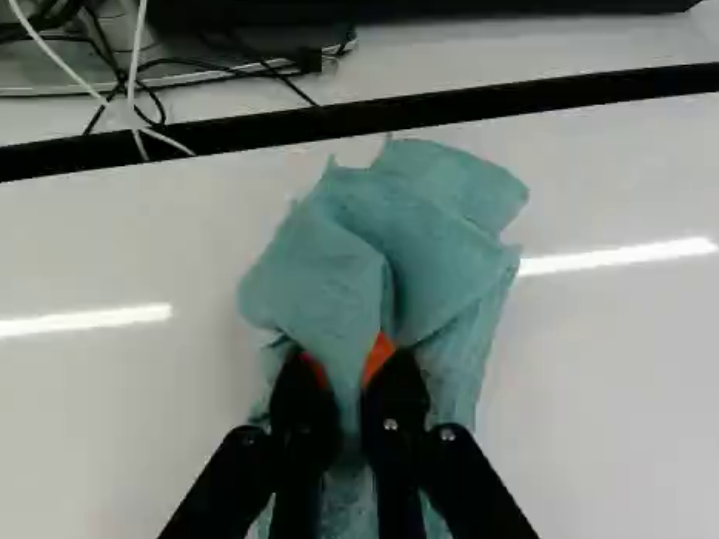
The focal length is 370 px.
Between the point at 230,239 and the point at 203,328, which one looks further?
the point at 230,239

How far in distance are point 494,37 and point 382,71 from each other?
10.0cm

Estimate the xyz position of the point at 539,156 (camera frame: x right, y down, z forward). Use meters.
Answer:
(0.128, -0.080, 0.266)

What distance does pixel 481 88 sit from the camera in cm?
28.5

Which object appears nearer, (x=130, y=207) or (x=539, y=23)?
(x=130, y=207)

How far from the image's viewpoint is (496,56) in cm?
29.7

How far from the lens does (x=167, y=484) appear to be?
0.595 ft

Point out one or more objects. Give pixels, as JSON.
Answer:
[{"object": "green towel", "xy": [450, 202]}]

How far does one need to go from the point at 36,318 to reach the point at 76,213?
0.07 meters

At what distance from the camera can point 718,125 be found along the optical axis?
0.927ft

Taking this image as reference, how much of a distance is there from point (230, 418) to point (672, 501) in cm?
23.5

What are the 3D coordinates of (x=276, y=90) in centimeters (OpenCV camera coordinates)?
(-6.3, -13.5, 27.7)

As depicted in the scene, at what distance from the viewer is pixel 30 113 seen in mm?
263

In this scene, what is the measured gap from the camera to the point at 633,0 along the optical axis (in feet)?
0.99

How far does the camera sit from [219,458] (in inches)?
4.46

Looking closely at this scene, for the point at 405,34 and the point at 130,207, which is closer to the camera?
the point at 130,207

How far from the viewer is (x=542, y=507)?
18.4 cm

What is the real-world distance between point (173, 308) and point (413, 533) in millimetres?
182
